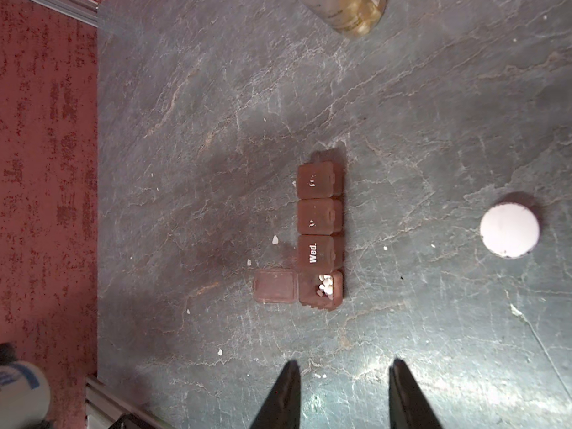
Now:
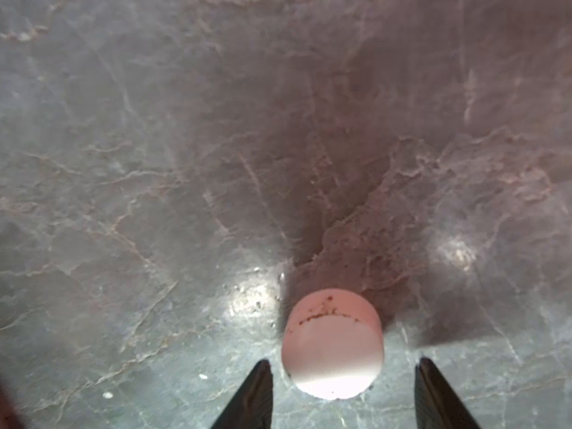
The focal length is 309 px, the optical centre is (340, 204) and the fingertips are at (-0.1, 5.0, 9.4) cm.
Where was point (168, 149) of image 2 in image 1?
[448, 132]
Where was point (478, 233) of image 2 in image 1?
out of view
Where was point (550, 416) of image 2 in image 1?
out of view
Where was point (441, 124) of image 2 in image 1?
out of view
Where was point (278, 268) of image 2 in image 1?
[485, 189]
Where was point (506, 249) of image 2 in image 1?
out of view
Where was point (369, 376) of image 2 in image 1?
[528, 242]
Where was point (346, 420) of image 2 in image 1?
[509, 293]
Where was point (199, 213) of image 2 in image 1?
[454, 159]
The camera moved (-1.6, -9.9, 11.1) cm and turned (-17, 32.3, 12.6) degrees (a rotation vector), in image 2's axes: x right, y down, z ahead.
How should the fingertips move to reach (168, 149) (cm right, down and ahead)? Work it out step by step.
Match in image 1: (448, 132)
Lens distortion: small
With the camera's turn undone = (448, 132) rotated by (17, -32.3, -12.6) degrees = (239, 21)
Shift in y = 21 - 149 = -128 px
Pixels from centre = 21 - 204 = -183 px
Depth = (focal length * move down - pixels from centre * move ahead) / shift = (309 * (-9.9) - (-183) * 11.1) / (-128) = (-3059.1 - (-2031.3)) / (-128) = -1027.8 / (-128) = 8.0 cm
Right of the camera = (x - centre x) * depth / focal length = (168 - 340) * 8.0 / 309 = -4.5 cm
Down from the camera = (y - centre y) * depth / focal length = (149 - 204) * 8.0 / 309 = -1.4 cm
From the fingertips = (right, down, depth) - fingertips = (-4.5, -1.4, 8.0) - (-0.1, 5.0, 9.4) = (-4.4, -6.4, -1.4) cm
If I closed now, would that point be between the fingertips? no
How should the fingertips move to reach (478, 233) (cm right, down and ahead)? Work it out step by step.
Match in image 1: out of view, so can't triangulate
Estimated depth: about 9.3 cm
Right of the camera = (x - centre x) * depth / focal length = (478 - 340) * 9.3 / 309 = 4.2 cm
Down from the camera = (y - centre y) * depth / focal length = (233 - 204) * 9.3 / 309 = 0.9 cm
From the fingertips = (right, down, depth) - fingertips = (4.2, 0.9, 9.3) - (-0.1, 5.0, 9.4) = (4.3, -4.1, -0.1) cm
If I closed now, would that point be between the fingertips? no
